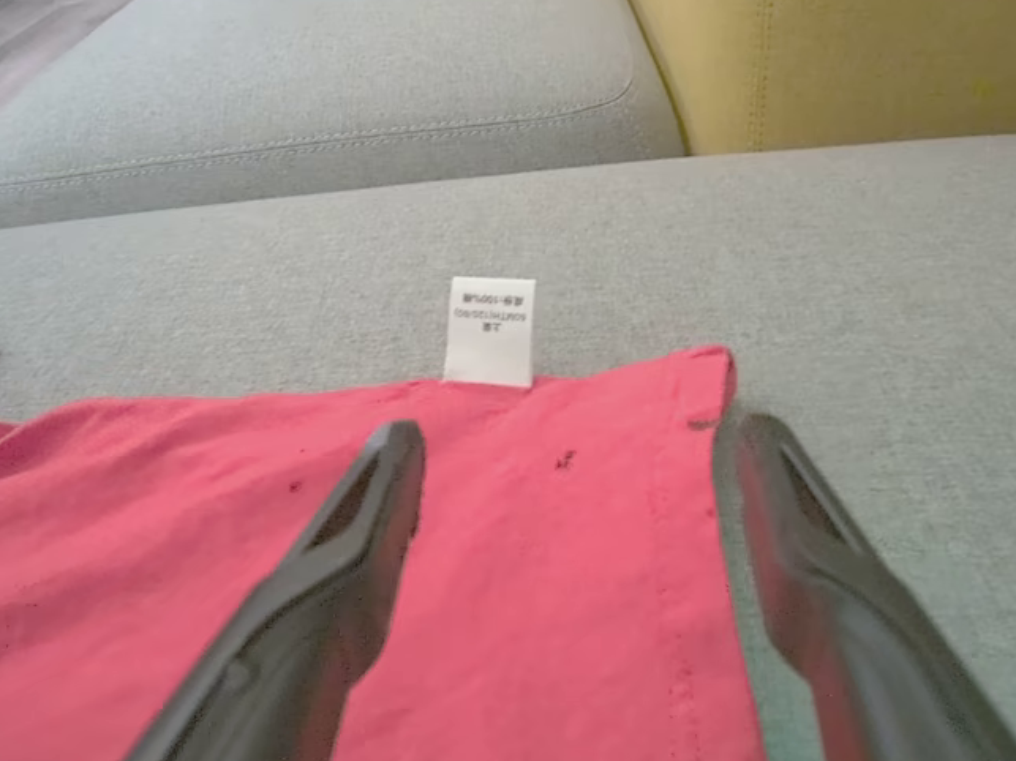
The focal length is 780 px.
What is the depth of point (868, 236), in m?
0.298
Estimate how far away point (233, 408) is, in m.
0.229
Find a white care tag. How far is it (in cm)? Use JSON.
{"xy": [485, 299], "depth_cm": 22.9}
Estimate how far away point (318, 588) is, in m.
0.080
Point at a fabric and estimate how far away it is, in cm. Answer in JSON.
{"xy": [387, 38], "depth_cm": 59.6}
